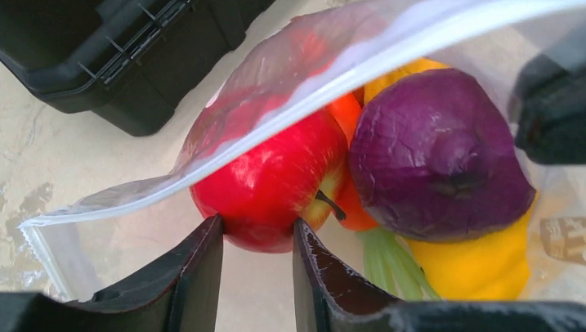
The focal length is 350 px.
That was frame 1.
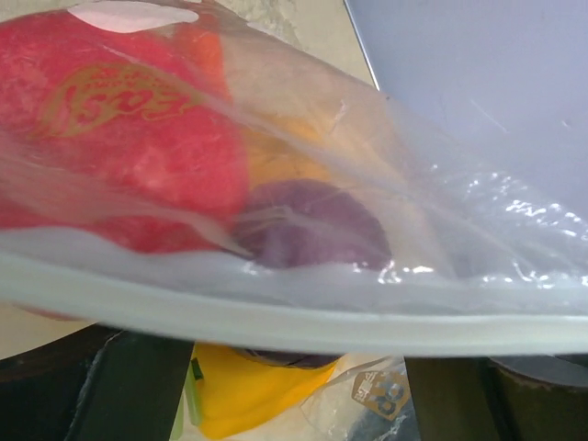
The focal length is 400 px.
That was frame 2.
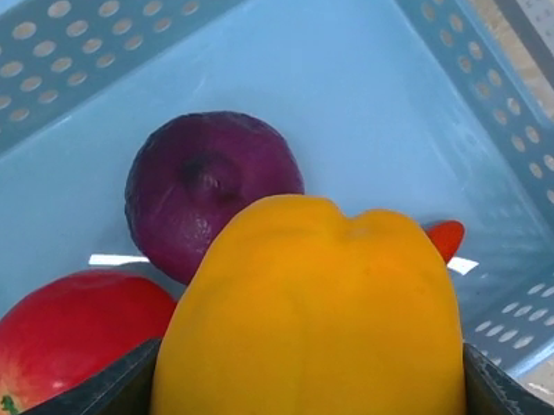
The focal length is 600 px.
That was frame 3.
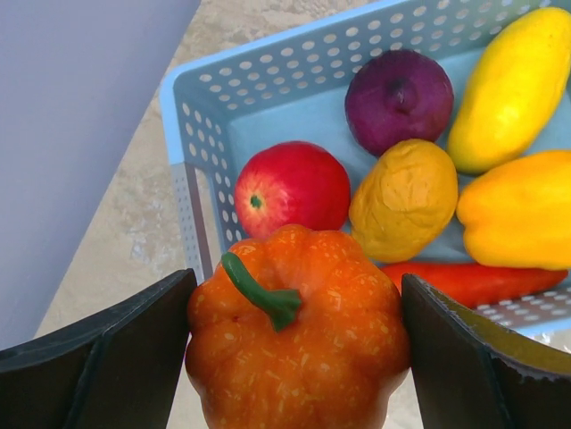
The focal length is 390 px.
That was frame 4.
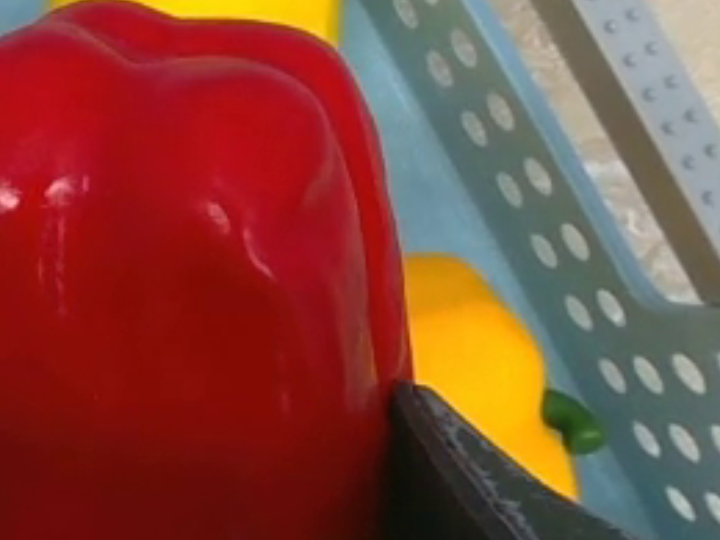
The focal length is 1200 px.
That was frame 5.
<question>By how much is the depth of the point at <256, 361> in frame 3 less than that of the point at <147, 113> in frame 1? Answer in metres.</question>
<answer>0.199</answer>
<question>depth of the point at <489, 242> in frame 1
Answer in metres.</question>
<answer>0.161</answer>
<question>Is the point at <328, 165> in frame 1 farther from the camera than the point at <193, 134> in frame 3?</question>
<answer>no</answer>
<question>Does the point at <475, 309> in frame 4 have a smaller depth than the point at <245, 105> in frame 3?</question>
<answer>yes</answer>
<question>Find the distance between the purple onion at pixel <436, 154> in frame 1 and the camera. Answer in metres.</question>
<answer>0.129</answer>
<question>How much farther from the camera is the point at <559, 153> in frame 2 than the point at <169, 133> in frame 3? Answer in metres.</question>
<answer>0.192</answer>
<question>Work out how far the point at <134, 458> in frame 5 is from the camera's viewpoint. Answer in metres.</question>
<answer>0.105</answer>
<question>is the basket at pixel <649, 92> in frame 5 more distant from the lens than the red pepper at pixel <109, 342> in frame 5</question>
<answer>yes</answer>
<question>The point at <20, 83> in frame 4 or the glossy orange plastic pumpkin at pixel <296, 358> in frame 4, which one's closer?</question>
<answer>glossy orange plastic pumpkin at pixel <296, 358> in frame 4</answer>
